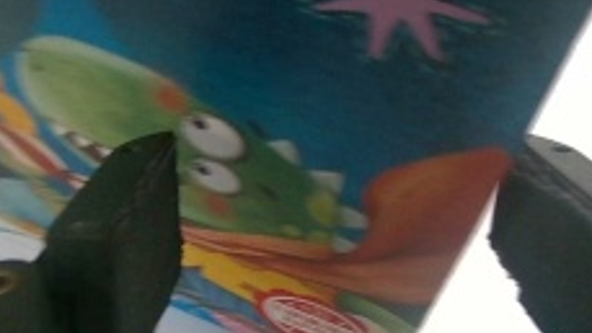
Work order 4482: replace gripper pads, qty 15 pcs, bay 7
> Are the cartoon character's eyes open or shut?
Its eyes are open.
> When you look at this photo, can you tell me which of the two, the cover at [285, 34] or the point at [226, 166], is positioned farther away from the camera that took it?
The point at [226, 166]
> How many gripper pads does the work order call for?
It calls for 15 pcs.
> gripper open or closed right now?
It's open.
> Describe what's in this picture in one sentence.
A blurry close-up shows a colorful printed illustration of a green cartoon creature with an orange cape on a dark blue background, with dark gripper fingers at the left and right edges.
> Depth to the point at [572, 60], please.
0.280 meters
